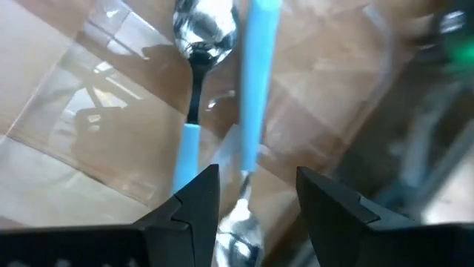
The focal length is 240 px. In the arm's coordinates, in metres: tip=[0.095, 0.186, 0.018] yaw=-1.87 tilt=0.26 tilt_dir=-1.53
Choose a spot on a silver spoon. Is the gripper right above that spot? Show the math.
Silver spoon: at (204, 18)
Spot straight below the gripper: (251, 156)
Offset right in the picture ≈ -0.023 m
Offset up in the picture ≈ 0.067 m
Picture right, in the arm's axes = (cos(yaw), sin(yaw)) = (cos(-1.87), sin(-1.87)) = (-0.295, -0.956)
Picture up, in the arm's axes = (-sin(yaw), cos(yaw)) = (0.956, -0.295)
Move = offset right × picture right + offset up × picture up = -0.023 × (-0.295, -0.956) + 0.067 × (0.956, -0.295) = (0.071, 0.002) m
Goal = tip + move = (0.095, 0.186) + (0.071, 0.002) = (0.166, 0.188) m
Length of the move = √(0.071² + 0.002²) = 0.071 m
Lined up (within 0.02 m)? 0.071 ≥ 0.02, so no
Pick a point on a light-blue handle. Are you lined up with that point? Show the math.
Light-blue handle: at (262, 30)
Spot straight below the gripper: (251, 156)
Offset right in the picture ≈ 0.003 m
Offset up in the picture ≈ 0.064 m
Picture right, in the arm's axes = (cos(yaw), sin(yaw)) = (cos(-1.87), sin(-1.87)) = (-0.295, -0.956)
Picture up, in the arm's axes = (-sin(yaw), cos(yaw)) = (0.956, -0.295)
Move = offset right × picture right + offset up × picture up = 0.003 × (-0.295, -0.956) + 0.064 × (0.956, -0.295) = (0.060, -0.022) m
Goal = tip + move = (0.095, 0.186) + (0.060, -0.022) = (0.155, 0.164) m
Length of the move = √(0.060² + (-0.022)²) = 0.064 m
Lined up (within 0.02 m)? 0.064 ≥ 0.02, so no
